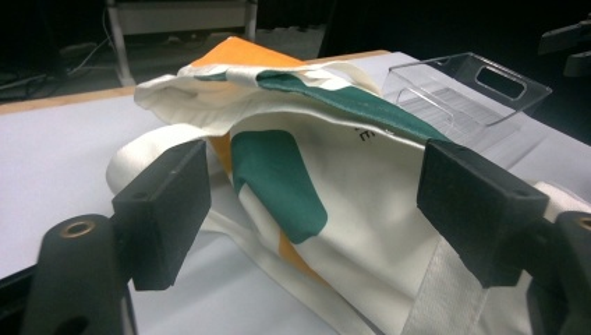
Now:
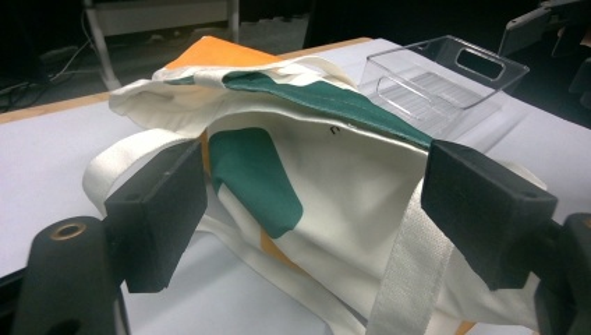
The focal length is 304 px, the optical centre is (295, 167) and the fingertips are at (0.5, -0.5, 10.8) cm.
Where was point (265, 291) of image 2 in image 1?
[278, 297]
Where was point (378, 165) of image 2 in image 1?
[410, 173]
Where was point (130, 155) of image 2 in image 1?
[157, 148]
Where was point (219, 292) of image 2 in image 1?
[231, 296]
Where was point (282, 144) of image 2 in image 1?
[306, 148]
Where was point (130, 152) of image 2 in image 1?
[157, 145]
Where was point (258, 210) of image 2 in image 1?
[281, 213]
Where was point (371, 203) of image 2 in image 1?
[400, 212]
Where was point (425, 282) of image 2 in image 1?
[467, 299]
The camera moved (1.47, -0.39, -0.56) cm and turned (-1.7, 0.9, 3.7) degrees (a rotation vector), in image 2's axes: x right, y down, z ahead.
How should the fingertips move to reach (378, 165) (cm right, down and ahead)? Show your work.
Match in image 1: (410, 173)
Lens distortion: small
Corrected for the turn = (410, 173) rotated by (1.7, -0.9, -3.7) degrees = (404, 157)
Parallax in x = 404 − 378 = 26 px
Pixels from centre = 404 − 295 = 109 px
Depth = (focal length × move right − pixels from centre × move ahead) ÷ parallax = (304 × 1.47 − 109 × (-0.56)) ÷ 26 = (446.88 − (-61.04)) ÷ 26 = 507.92 ÷ 26 = 19.5 cm
Right of the camera = (x − centre x) × depth ÷ focal length = (378 − 295) × 19.5 ÷ 304 = 5.3 cm
Down from the camera = (y − centre y) × depth ÷ focal length = (165 − 167) × 19.5 ÷ 304 = -0.1 cm
From the fingertips = (right, down, depth) − fingertips = (5.3, -0.1, 19.5) − (0.5, -0.5, 10.8) = (4.8, 0.4, 8.7) cm
Between the fingers? no
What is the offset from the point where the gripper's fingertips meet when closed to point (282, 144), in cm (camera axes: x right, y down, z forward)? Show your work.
Match in image 1: (306, 148)
Lens distortion: small
Corrected for the turn = (306, 148) rotated by (1.7, -0.9, -3.7) degrees = (300, 138)
Parallax in x = 300 − 282 = 18 px
Pixels from centre = 300 − 295 = 5 px
Depth = (focal length × move right − pixels from centre × move ahead) ÷ parallax = (304 × 1.47 − 5 × (-0.56)) ÷ 18 = (446.88 − (-2.8)) ÷ 18 = 449.68 ÷ 18 = 25.0 cm
Right of the camera = (x − centre x) × depth ÷ focal length = (282 − 295) × 25.0 ÷ 304 = -1.1 cm
Down from the camera = (y − centre y) × depth ÷ focal length = (144 − 167) × 25.0 ÷ 304 = -1.9 cm
From the fingertips = (right, down, depth) − fingertips = (-1.1, -1.9, 25.0) − (0.5, -0.5, 10.8) = (-1.6, -1.4, 14.2) cm
Between the fingers? no
